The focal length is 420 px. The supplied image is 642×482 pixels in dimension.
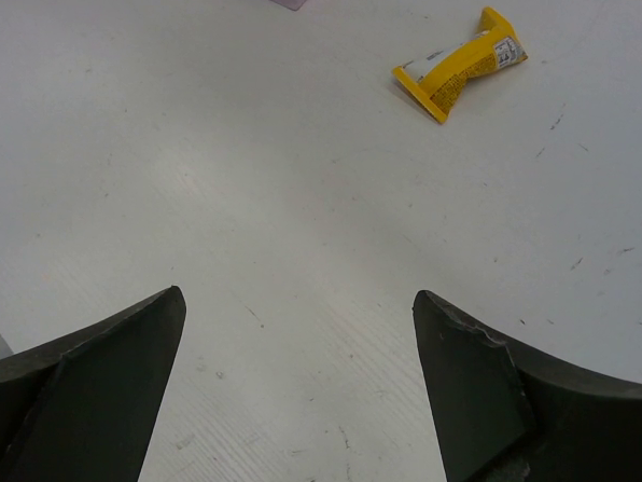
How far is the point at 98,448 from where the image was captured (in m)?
0.091

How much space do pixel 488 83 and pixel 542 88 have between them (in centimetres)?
5.0

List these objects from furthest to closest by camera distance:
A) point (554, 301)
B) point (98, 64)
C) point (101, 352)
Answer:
point (98, 64) > point (554, 301) > point (101, 352)

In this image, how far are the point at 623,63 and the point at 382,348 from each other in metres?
0.361

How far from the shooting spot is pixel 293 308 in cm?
33.1

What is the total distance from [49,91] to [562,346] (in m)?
0.514

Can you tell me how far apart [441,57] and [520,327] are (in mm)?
241

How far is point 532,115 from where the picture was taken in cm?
39.0

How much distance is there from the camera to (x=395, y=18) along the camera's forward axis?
0.434 m

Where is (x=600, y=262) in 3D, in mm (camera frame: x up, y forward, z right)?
(-17, 340, 226)

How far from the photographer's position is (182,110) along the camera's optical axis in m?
0.400

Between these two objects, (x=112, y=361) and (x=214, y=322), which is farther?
(x=214, y=322)

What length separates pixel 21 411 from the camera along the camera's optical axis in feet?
0.221

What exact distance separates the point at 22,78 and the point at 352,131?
0.336 meters

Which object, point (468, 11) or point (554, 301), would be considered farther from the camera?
point (468, 11)

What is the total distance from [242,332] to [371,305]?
10.2cm

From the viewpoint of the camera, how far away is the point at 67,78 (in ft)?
1.370

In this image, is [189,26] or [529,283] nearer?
[529,283]

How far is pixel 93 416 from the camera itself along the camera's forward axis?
0.292 ft

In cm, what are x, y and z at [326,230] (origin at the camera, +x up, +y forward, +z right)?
(0.9, 35.4, 0.5)

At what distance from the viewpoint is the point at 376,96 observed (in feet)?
1.315

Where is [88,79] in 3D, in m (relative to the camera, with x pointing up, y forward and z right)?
(0.160, 0.416, -0.230)

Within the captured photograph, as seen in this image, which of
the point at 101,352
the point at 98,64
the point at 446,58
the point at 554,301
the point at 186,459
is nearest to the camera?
the point at 101,352
